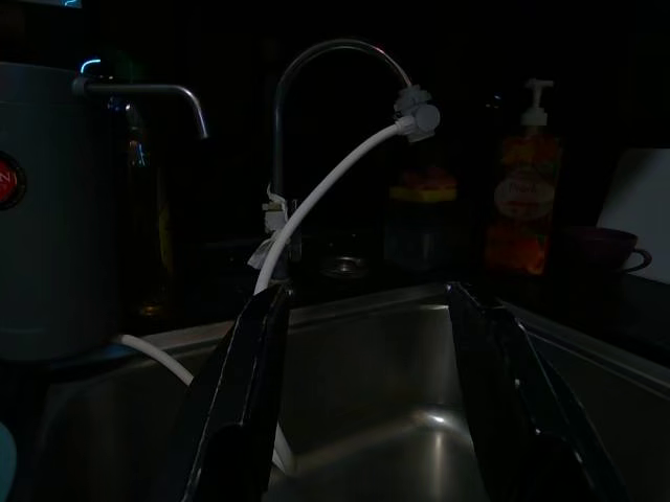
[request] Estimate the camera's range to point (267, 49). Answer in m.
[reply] approx. 0.535 meters
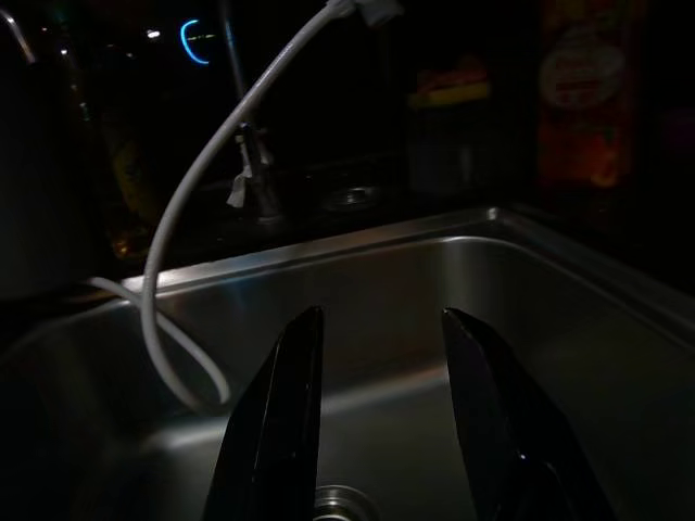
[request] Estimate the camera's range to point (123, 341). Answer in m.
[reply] approx. 0.469 meters
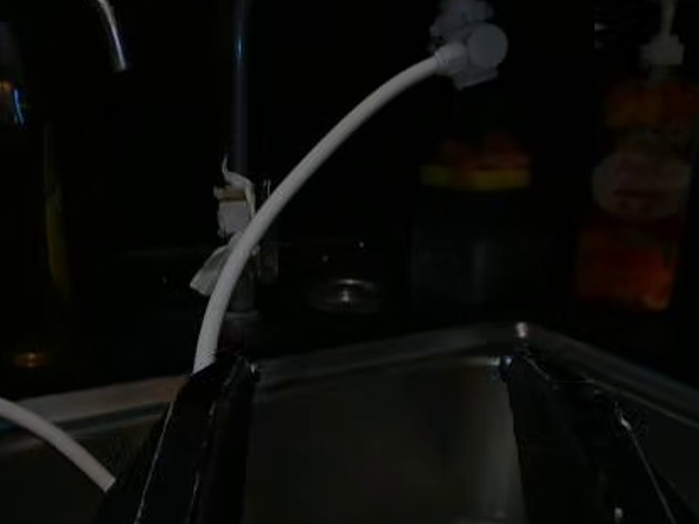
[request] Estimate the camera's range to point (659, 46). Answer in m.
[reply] approx. 0.602 meters
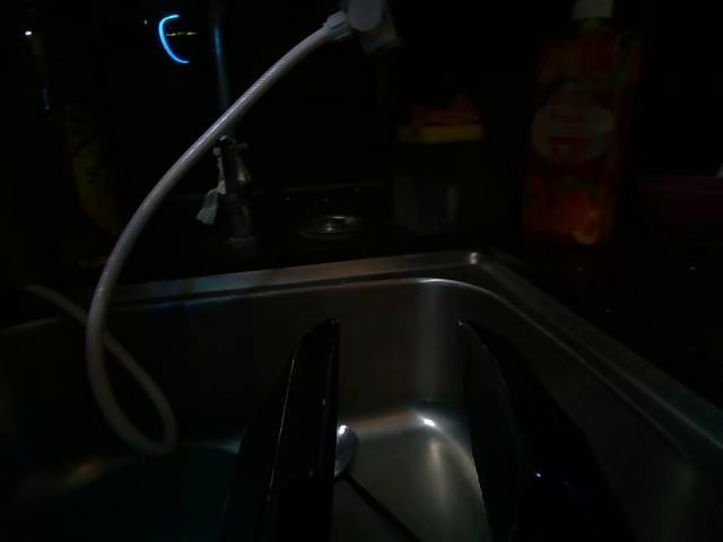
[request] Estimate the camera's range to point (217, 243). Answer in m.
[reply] approx. 0.521 meters
